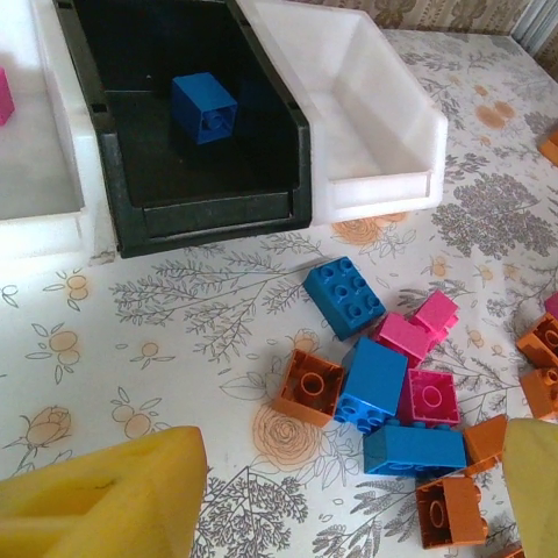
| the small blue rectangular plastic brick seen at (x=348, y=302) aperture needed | 3.5 cm |
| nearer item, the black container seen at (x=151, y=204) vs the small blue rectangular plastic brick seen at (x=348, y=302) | the black container |
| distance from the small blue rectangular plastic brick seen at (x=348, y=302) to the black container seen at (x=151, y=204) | 13.0 cm |
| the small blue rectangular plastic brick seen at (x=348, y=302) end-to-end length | 4.9 cm |
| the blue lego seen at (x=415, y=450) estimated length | 5.5 cm |
